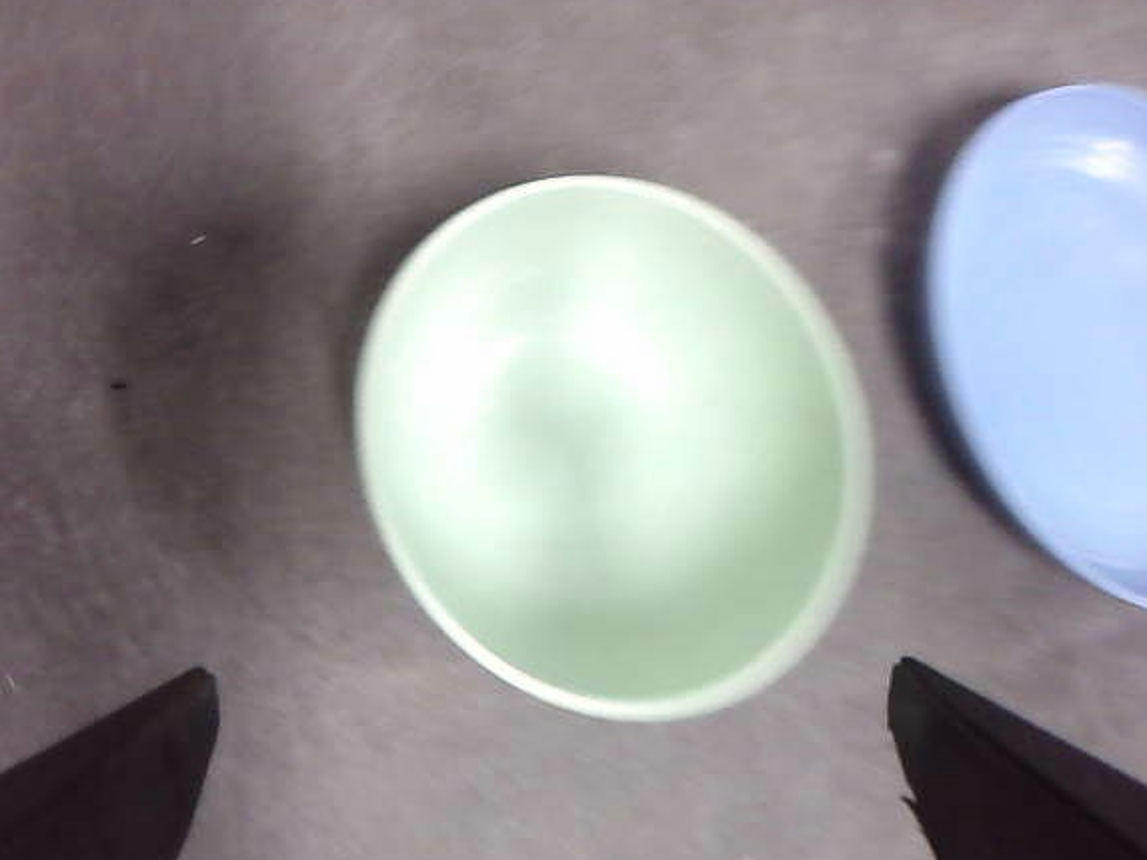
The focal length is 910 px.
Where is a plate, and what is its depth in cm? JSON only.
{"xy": [1073, 331], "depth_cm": 34.8}
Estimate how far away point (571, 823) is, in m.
0.26
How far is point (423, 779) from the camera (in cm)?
25.2
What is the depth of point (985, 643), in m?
0.32
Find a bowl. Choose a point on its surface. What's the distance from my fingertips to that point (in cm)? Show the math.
Where the fingertips would meet: at (565, 689), depth ≈ 12.3 cm
Bowl: at (613, 447), depth ≈ 28.9 cm
Ahead = object depth - fingertip depth = 28.9 - 12.3 = 16.6 cm
Right of the fingertips ≈ 1.7 cm
Down from the fingertips ≈ -3.7 cm
Distance = √(ahead² + right² + down²) = √(16.6² + 1.7² + (-3.7)²) = 17.1 cm
